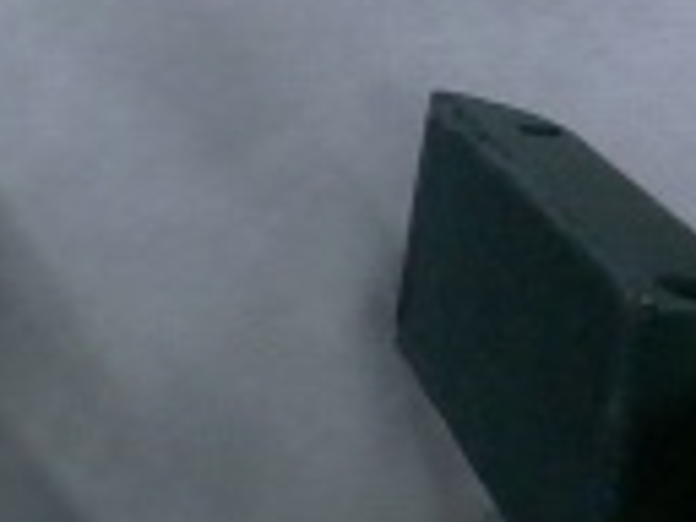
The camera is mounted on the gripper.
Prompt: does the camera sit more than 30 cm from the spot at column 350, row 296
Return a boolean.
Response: False

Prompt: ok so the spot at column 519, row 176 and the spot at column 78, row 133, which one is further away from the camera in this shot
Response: spot at column 78, row 133

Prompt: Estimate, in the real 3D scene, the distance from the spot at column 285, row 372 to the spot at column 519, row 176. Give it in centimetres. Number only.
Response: 4.8

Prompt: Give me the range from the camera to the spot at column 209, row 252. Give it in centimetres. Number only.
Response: 13.8

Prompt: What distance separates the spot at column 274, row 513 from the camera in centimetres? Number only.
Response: 13.3

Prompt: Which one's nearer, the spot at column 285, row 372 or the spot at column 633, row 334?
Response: spot at column 633, row 334

